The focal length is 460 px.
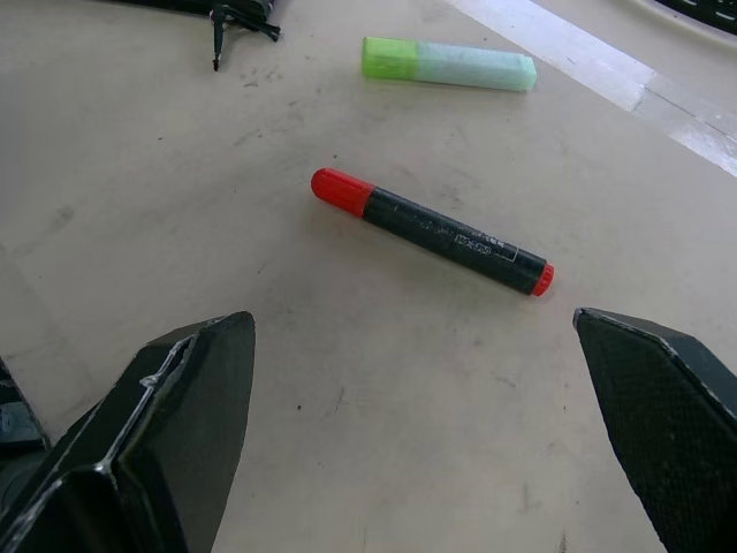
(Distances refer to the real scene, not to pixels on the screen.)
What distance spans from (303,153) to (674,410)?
19.5 centimetres

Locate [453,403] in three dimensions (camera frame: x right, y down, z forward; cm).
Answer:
(3.5, 4.9, 17.3)

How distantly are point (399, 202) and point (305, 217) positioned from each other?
44mm

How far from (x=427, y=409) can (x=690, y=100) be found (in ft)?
0.839

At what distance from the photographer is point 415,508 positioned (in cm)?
15.4

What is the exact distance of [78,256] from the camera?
0.625ft

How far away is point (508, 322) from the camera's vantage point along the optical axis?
0.632 feet

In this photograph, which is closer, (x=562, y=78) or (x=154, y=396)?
(x=154, y=396)

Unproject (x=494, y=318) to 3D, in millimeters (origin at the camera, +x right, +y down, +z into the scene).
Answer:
(56, 18, 193)

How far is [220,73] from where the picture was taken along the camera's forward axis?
25.6 cm

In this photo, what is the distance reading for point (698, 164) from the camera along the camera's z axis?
0.246 m

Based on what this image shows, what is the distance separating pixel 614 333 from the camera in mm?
85

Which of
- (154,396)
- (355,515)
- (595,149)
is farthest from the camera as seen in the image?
(595,149)

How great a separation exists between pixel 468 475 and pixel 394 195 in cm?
11.9

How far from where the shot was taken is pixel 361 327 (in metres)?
0.186

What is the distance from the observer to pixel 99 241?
0.639 feet

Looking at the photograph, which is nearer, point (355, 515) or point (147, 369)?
point (147, 369)

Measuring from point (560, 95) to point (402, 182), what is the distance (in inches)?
4.76

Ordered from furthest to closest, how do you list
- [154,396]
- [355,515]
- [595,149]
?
[595,149] → [355,515] → [154,396]

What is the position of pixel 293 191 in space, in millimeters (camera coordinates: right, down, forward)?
(-33, -41, 218)

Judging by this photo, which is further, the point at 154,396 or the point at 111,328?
the point at 111,328

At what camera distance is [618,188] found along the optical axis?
9.12 inches
